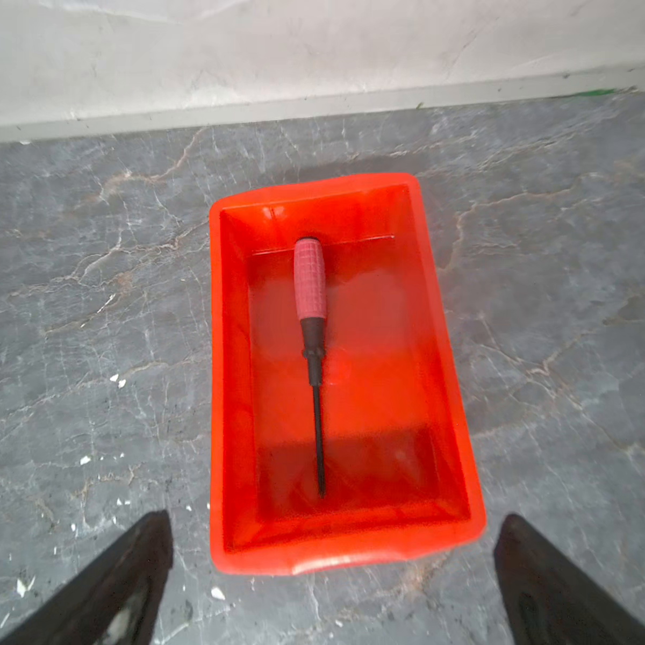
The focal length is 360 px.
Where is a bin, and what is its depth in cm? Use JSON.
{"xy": [225, 357], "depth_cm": 20.2}
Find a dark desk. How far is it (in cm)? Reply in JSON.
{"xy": [7, 335], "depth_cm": 27.3}
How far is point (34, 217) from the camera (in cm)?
30.2
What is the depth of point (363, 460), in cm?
23.4
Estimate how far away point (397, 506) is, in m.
0.223
